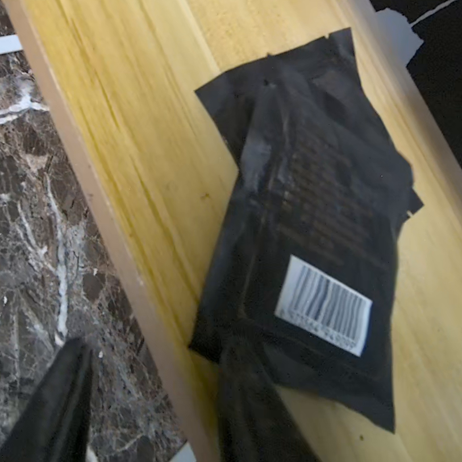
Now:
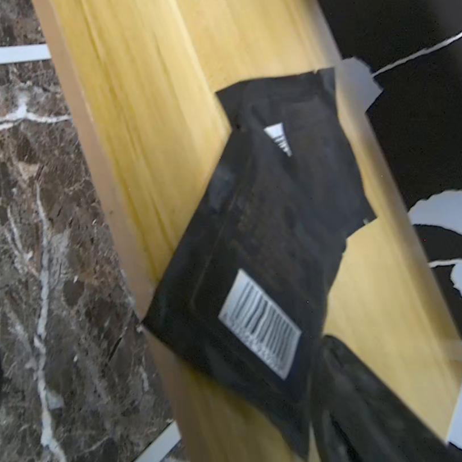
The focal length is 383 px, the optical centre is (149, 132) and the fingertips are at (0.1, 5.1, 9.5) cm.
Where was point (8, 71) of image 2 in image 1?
[8, 61]
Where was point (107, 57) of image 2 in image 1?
[76, 16]
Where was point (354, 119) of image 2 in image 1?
[394, 76]
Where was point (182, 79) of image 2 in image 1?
[181, 52]
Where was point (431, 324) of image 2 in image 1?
out of view
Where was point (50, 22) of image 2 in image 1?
out of view
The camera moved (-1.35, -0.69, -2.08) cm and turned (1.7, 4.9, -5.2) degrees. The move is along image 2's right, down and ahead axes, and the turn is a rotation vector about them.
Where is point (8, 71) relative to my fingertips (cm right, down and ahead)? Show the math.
In image 1: (8, 61)
Lens distortion: small
Without the rotation = (8, 61) rotated by (-1.7, -4.9, 5.2) degrees = (-23, 56)
Parallax in x = -23 - 8 = -31 px
Pixels from centre = -23 - 149 = -172 px
Depth = (focal length * move right - pixels from centre * move ahead) / parallax = (383 * (-1.35) - (-172) * (-2.08)) / (-31) = (-517.05 - 357.76) / (-31) = -874.81 / (-31) = 28.2 cm
Right of the camera ~ -10.4 cm
Down from the camera ~ -4.2 cm
Offset = (right, down, depth) - fingertips = (-10.4, -4.2, 28.2) - (0.1, 5.1, 9.5) = (-10.5, -9.3, 18.7) cm
Would the fingertips close on that exact spot? no
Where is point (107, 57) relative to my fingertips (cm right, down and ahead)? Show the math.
In image 1: (76, 16)
Lens distortion: small
Without the rotation = (76, 16) rotated by (-1.7, -4.9, 5.2) degrees = (53, 19)
Parallax in x = 53 - 107 = -54 px
Pixels from centre = 53 - 149 = -96 px
Depth = (focal length * move right - pixels from centre * move ahead) / parallax = (383 * (-1.35) - (-96) * (-2.08)) / (-54) = (-517.05 - 199.68) / (-54) = -716.73 / (-54) = 13.3 cm
Right of the camera ~ -1.5 cm
Down from the camera ~ -2.4 cm
Offset = (right, down, depth) - fingertips = (-1.5, -2.4, 13.3) - (0.1, 5.1, 9.5) = (-1.6, -7.5, 3.8) cm
Would the fingertips close on that exact spot? no
